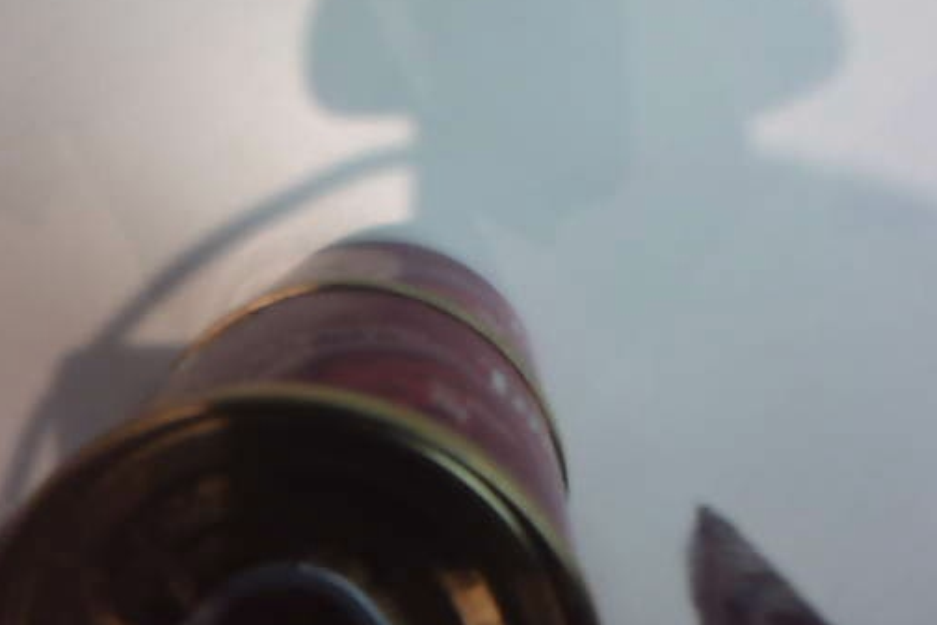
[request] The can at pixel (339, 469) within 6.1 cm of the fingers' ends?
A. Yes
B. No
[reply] A
